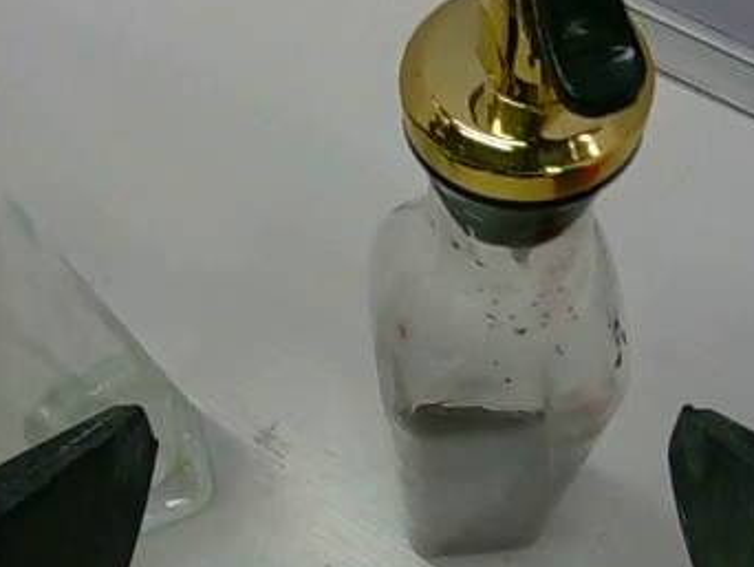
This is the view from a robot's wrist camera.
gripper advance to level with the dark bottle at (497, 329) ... 0.6in
